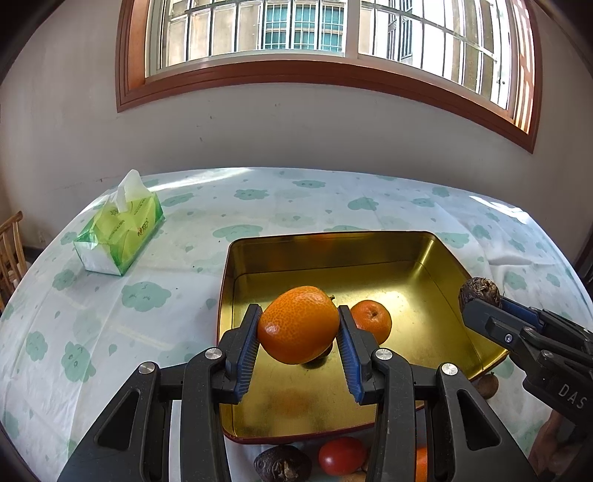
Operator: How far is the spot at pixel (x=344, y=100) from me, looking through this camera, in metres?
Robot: The depth is 0.499 metres.
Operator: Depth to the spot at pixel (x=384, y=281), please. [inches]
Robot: 9.7 inches from the camera.
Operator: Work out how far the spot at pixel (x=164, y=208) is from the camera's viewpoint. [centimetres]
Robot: Approximately 36.3 centimetres.
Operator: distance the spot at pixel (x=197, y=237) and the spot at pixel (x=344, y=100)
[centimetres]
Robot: Around 50.3 centimetres, point to point.
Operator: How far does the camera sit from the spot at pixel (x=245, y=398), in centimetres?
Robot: The camera is 14.4 centimetres from the spot at pixel (x=245, y=398).
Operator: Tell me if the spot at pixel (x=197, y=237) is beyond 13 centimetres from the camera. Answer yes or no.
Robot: Yes.
